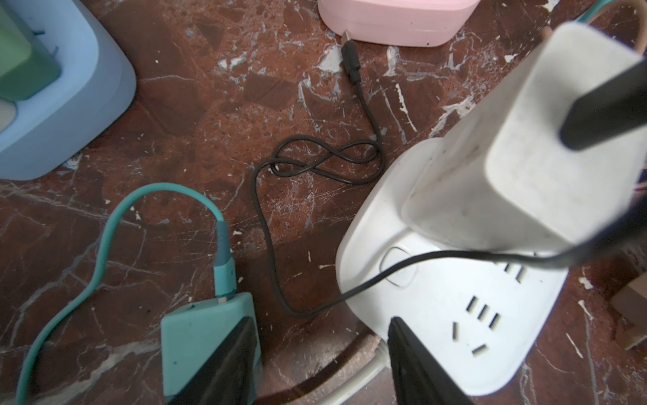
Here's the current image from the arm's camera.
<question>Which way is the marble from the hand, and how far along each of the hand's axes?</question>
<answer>Left: 2.0 inches, up: 3.5 inches and forward: 4.1 inches.</answer>
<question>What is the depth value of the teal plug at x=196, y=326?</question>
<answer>About 4.2 inches.</answer>
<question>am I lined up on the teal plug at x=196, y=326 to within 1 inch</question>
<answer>No.</answer>
